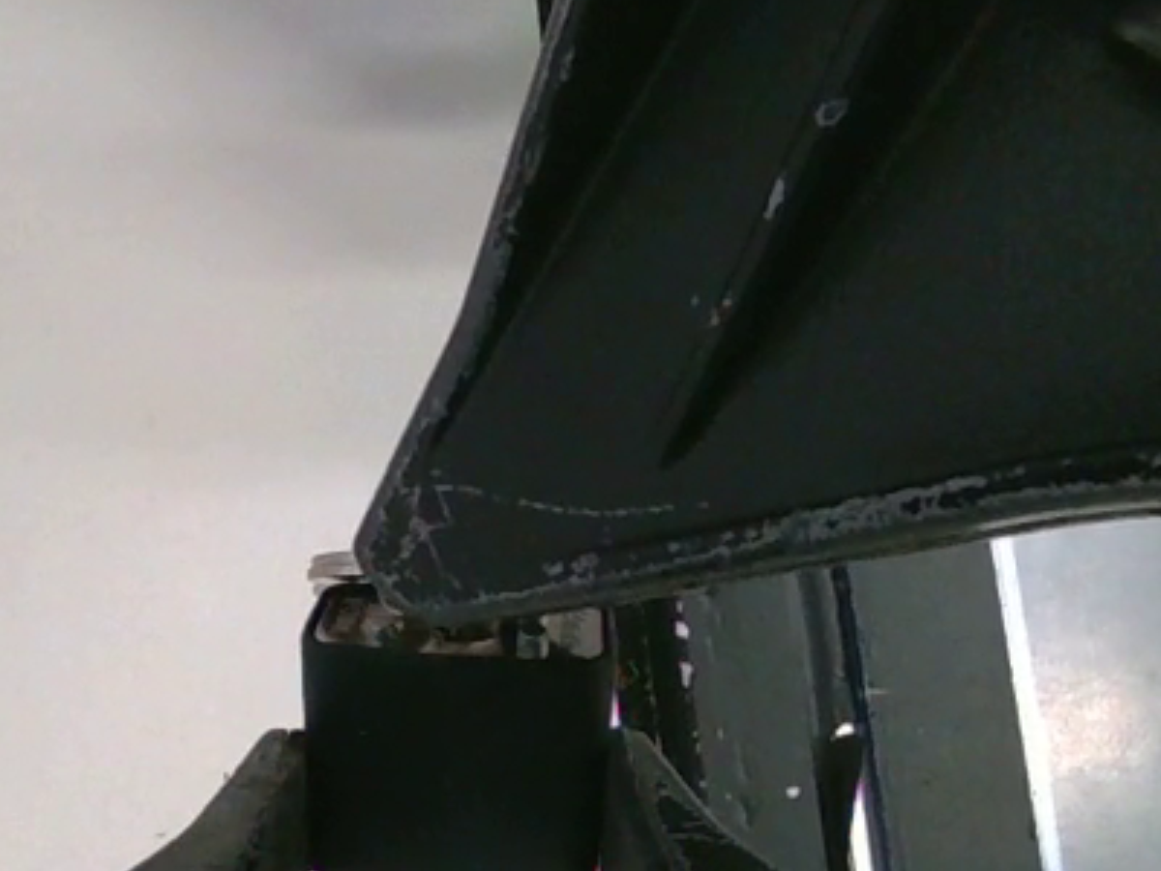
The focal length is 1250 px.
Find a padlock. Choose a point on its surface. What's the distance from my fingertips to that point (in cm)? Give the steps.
Where the fingertips would meet: at (464, 755), depth ≈ 14.9 cm
Padlock: at (451, 721), depth ≈ 13.1 cm
Ahead = object depth - fingertip depth = 13.1 - 14.9 = -1.8 cm
Right of the fingertips ≈ -0.1 cm
Down from the fingertips ≈ -0.6 cm
Distance = sqrt(ahead^2 + right^2 + down^2) = sqrt((-1.8)^2 + (-0.1)^2 + (-0.6)^2) = 1.9 cm
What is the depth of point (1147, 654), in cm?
43.5
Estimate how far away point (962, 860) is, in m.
0.399
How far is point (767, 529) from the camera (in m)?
0.101
